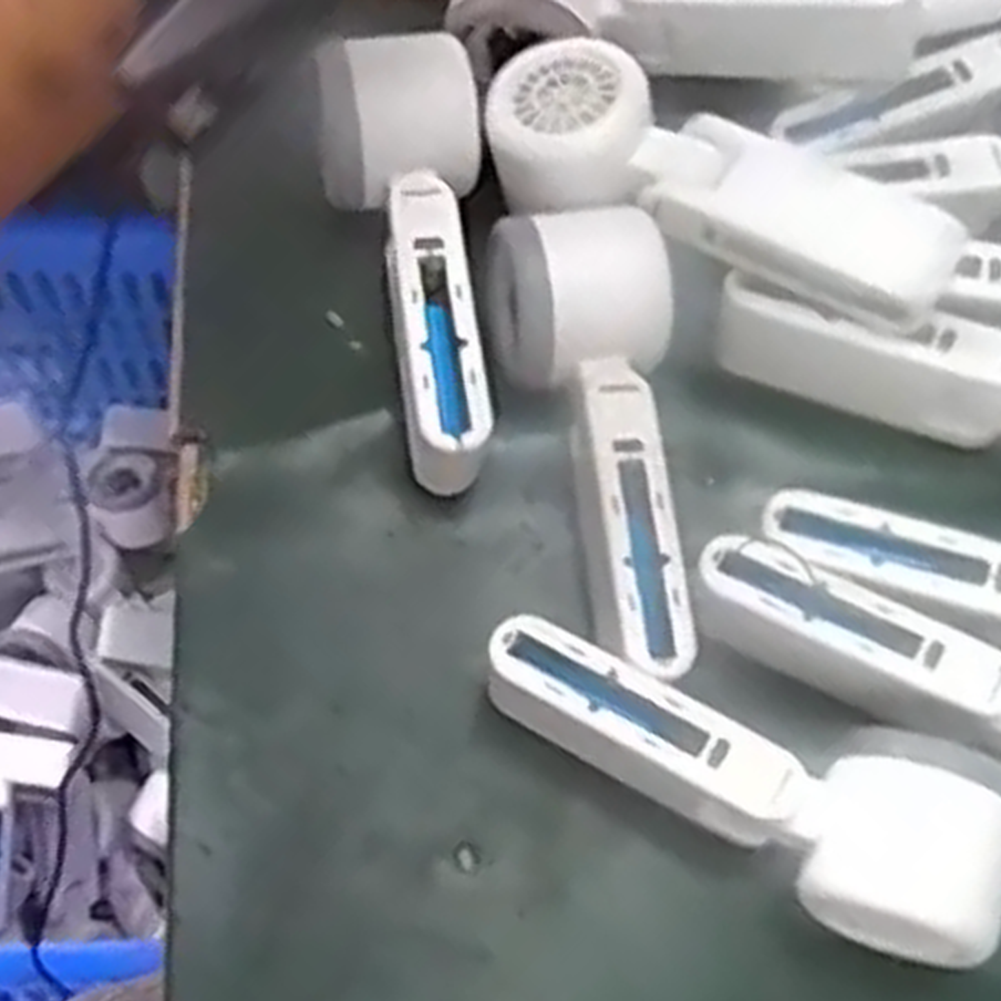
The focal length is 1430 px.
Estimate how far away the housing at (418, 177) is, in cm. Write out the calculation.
Opposite edges: (401, 34), (421, 489)
Physical size ≈ 16.0 cm
Size in the image = √((421 − 401)² + (489 − 34)²) = 455 px
Depth = focal length × physical size / size in the image = 1430 × 16.0 / 455 = 50.3 cm
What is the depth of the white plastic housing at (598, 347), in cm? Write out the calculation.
Opposite edges: (610, 207), (640, 668)
Physical size ≈ 15.5 cm
Size in the image = √((640 − 610)² + (668 − 207)²) = 462 px
Depth = focal length × physical size / size in the image = 1430 × 15.5 / 462 = 48.0 cm
